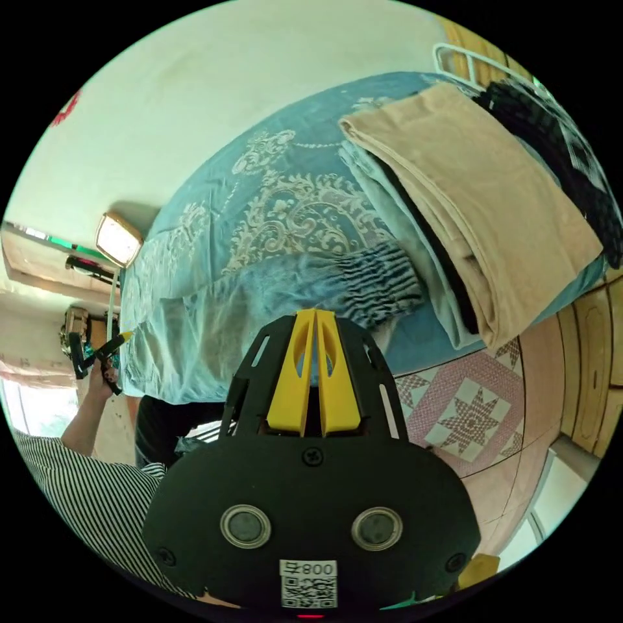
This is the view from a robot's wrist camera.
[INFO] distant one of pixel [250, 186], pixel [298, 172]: pixel [250, 186]
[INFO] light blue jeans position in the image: [214, 311]
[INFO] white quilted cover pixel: not in view
